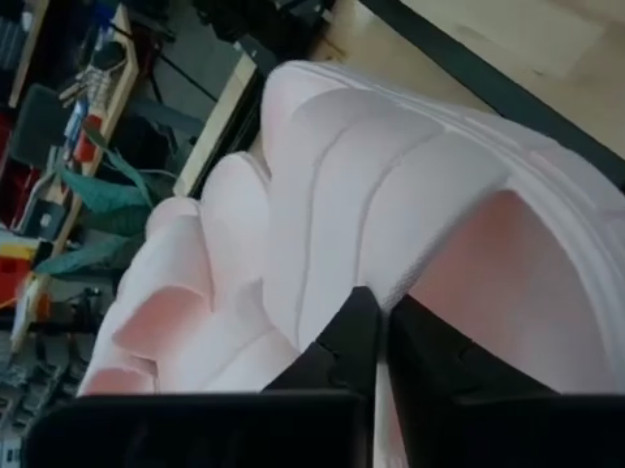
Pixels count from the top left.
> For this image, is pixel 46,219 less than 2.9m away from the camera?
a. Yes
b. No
a.
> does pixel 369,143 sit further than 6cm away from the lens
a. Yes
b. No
a.
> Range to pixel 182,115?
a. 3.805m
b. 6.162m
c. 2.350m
c.
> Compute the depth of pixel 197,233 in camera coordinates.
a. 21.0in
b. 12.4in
b.
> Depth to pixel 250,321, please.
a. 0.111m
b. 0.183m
b.
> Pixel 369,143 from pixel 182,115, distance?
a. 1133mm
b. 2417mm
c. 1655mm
b.
